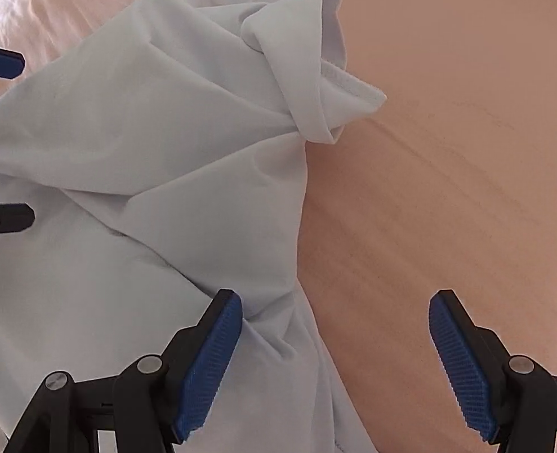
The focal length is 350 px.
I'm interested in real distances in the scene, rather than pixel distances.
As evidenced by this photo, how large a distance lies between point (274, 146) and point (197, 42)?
0.06 meters

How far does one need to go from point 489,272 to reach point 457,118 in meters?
0.10

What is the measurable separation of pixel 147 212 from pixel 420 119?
16.1 cm

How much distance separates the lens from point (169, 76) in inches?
5.07

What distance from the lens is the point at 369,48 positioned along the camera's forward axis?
20.8 cm

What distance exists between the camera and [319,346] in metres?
0.15

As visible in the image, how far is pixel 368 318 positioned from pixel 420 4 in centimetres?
24.3

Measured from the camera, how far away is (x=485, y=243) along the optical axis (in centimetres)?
16.6

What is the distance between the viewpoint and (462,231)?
16.9 cm

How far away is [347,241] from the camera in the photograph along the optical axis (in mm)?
173

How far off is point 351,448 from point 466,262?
113mm

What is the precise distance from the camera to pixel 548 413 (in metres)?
0.05

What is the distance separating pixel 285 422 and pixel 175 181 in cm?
10.7

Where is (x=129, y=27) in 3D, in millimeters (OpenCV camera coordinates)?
(-76, -91, 135)

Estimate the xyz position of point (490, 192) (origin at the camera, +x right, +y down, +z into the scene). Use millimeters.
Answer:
(123, -18, 174)

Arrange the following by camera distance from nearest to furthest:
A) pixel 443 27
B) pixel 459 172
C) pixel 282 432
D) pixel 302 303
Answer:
1. pixel 282 432
2. pixel 302 303
3. pixel 459 172
4. pixel 443 27

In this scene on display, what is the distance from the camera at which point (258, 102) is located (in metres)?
0.13

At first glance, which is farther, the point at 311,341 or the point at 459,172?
the point at 459,172

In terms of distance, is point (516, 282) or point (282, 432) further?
point (516, 282)

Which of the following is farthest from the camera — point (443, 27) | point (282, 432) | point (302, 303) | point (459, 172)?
point (443, 27)

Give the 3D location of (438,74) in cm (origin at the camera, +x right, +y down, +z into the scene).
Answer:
(10.5, -10.3, 20.0)

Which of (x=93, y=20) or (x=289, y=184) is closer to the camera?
(x=289, y=184)

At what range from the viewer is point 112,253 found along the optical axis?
0.474 ft
